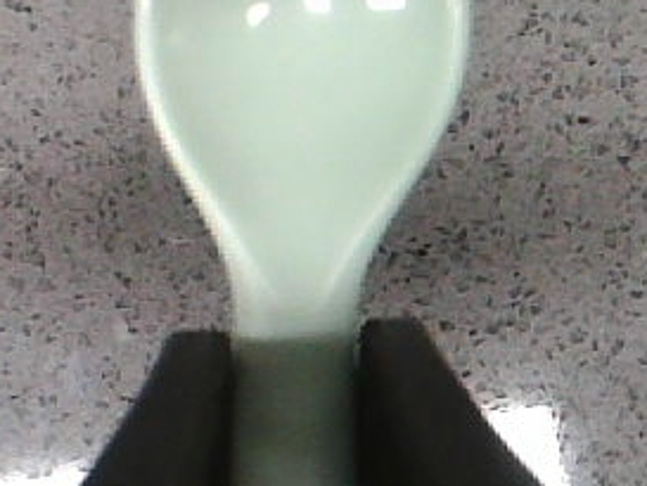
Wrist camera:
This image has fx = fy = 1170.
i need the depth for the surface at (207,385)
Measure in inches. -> approximately 4.1 inches
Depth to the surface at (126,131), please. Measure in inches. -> approximately 10.3 inches
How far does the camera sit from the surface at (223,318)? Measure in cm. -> approximately 26.2 centimeters
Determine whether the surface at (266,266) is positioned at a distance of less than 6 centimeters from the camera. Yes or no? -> no
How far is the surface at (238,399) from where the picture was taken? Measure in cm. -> approximately 11.4 centimeters
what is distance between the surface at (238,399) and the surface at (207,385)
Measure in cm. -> approximately 1.1 centimeters
